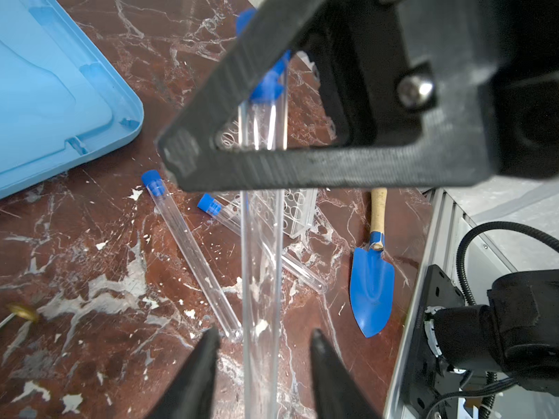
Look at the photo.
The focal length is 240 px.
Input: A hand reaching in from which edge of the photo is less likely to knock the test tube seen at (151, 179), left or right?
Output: Right
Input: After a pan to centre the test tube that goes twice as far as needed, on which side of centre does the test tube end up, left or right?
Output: Right
